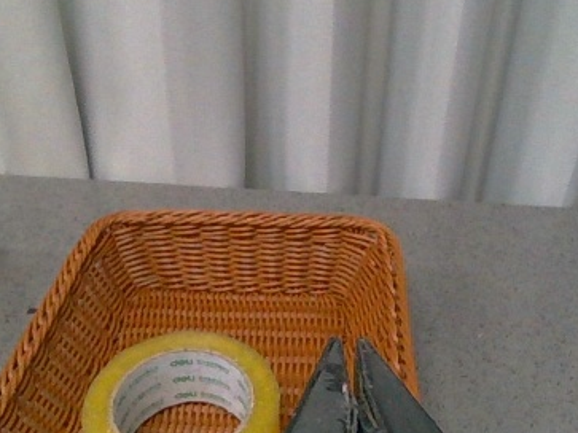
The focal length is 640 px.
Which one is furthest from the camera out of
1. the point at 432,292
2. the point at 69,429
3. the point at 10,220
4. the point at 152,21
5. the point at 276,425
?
the point at 10,220

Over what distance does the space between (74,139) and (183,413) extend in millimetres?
369

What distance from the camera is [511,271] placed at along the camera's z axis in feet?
1.875

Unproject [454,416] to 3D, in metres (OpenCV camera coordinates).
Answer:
(0.112, 0.135, 0.430)

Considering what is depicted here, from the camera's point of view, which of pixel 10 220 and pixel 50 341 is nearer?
pixel 50 341

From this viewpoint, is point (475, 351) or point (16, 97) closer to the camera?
point (475, 351)

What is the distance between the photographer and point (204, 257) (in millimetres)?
514

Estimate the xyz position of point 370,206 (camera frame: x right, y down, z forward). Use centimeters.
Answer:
(8.5, -1.1, 67.0)

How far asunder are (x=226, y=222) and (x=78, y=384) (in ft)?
0.538

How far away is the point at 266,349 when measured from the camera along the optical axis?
0.461m

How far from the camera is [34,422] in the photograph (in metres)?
0.371

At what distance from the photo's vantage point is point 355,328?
1.530 feet

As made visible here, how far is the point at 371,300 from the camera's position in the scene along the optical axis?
1.525 ft

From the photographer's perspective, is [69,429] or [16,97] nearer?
[69,429]

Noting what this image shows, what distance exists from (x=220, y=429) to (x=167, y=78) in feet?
1.143

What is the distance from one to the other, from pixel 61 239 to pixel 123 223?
5.09 inches

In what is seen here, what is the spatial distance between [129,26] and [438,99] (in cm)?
30.6

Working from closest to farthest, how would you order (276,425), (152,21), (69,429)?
(276,425) < (69,429) < (152,21)

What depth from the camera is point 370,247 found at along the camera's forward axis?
49.6 cm

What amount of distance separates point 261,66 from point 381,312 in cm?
30.8

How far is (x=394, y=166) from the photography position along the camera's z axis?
2.277ft

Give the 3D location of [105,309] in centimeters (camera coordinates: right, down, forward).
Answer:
(-13.8, 7.0, 47.5)

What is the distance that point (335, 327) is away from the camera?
0.482 meters
